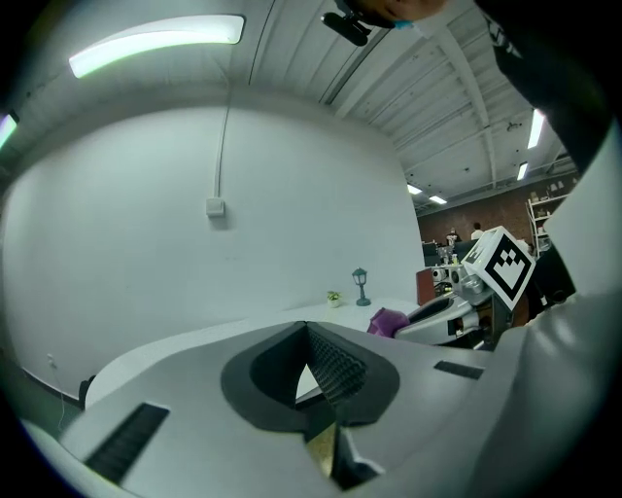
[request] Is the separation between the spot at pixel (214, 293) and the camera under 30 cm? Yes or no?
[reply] No
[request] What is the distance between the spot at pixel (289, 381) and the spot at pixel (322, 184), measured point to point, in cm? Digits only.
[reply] 98.2
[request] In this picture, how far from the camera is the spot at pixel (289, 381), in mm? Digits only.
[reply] 78
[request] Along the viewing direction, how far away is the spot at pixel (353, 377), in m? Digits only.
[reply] 0.057
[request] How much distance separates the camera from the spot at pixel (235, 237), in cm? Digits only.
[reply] 66.6
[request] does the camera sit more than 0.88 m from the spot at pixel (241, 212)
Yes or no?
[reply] No
